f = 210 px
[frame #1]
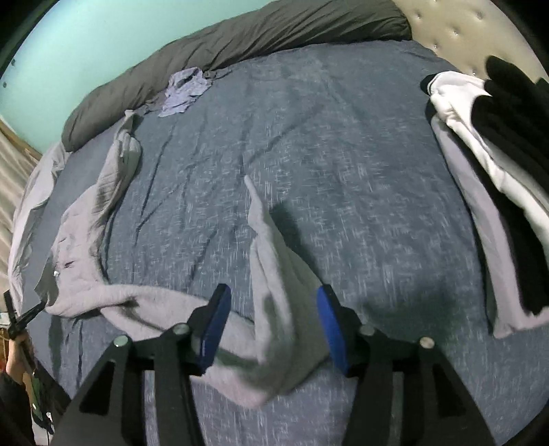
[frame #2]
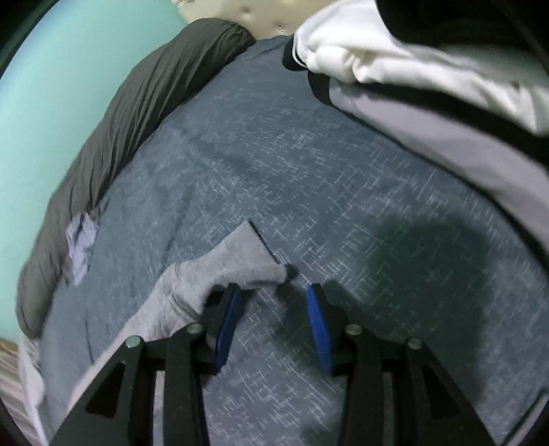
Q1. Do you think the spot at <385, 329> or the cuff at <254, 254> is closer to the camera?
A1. The spot at <385, 329>

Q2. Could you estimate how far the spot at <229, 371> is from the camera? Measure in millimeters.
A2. ~140 millimetres

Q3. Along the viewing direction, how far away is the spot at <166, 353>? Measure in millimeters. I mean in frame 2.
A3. ~70 millimetres

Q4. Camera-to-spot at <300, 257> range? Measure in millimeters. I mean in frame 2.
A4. ~154 millimetres

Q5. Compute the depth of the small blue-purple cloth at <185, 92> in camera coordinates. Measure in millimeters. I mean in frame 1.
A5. ~517 millimetres

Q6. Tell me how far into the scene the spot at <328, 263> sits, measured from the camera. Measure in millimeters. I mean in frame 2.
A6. ~141 millimetres

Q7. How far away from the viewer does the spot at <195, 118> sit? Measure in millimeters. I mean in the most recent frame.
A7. ~416 millimetres

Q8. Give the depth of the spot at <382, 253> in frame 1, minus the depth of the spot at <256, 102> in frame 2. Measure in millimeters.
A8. -93 millimetres

